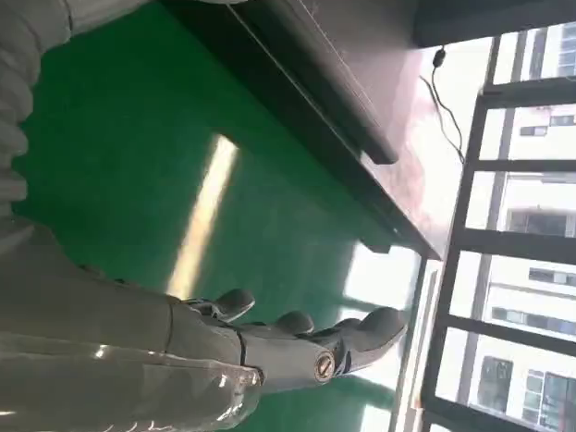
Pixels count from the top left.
Which is further into the scene, the surface at <387, 186> or the surface at <461, 106>?
Answer:
The surface at <461, 106>
Which is at less depth: the surface at <543, 247> or the surface at <308, 251>?
Answer:
The surface at <308, 251>
At what distance from the camera does the surface at <159, 220> appear? In cm, please.
Answer:
33.0 cm
How far is the surface at <387, 186> from the surface at <543, 247>? In cm, please.
Answer:
222.9 cm
Range to the surface at <341, 167>? In cm, please.
Answer:
49.4 cm
Estimate the distance from the camera to the surface at <218, 222>. In cm, please.
Answer:
38.3 cm
how far is the surface at <218, 222> from the surface at <159, 220> in real life
In cm, please.
Answer:
6.6 cm
